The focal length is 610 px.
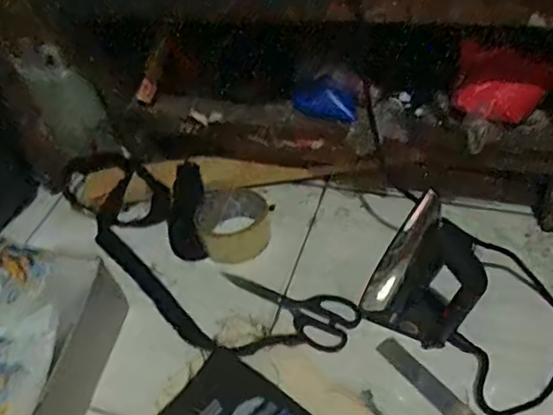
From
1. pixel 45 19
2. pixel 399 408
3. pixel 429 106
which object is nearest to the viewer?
pixel 399 408

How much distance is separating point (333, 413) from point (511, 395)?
0.193 m

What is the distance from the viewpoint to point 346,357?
661 millimetres

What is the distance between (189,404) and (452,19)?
0.479m

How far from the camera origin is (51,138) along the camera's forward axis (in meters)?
0.877

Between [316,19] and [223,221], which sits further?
[223,221]

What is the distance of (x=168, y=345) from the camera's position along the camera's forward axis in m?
0.715

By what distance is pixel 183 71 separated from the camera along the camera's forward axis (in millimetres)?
761

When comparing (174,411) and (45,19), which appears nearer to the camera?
(174,411)

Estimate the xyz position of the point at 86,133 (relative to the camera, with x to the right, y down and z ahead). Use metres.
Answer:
(-0.263, -0.103, 0.874)

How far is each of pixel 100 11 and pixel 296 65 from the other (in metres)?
0.248

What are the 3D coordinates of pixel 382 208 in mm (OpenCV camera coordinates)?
(143, 2, 805)

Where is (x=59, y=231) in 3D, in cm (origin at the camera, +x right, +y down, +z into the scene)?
(-28.9, 3.3, 83.6)

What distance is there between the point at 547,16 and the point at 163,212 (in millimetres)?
556

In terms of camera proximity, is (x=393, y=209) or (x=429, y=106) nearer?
(x=429, y=106)

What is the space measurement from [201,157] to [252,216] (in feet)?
0.386

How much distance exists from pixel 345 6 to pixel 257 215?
315 millimetres

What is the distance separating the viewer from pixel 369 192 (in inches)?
32.39

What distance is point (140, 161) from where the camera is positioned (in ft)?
2.895

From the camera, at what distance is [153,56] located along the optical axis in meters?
0.766

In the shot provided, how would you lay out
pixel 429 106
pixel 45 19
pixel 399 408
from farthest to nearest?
pixel 45 19, pixel 429 106, pixel 399 408

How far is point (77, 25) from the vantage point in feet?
2.546

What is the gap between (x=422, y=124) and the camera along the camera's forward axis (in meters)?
0.696
